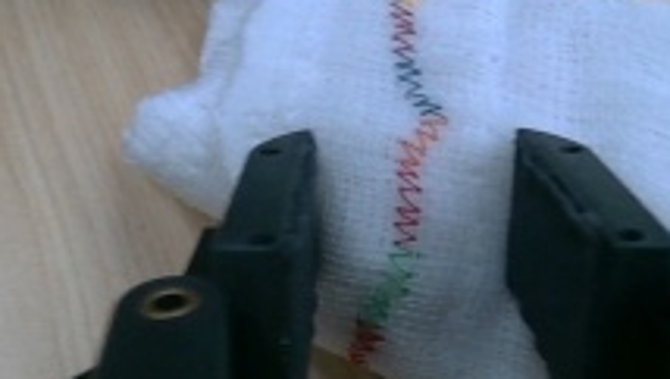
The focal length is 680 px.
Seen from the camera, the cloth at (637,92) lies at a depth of 106 mm.
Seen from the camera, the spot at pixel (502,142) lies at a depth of 99 mm.
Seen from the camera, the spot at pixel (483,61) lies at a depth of 109 mm.
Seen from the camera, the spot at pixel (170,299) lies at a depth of 68 mm.
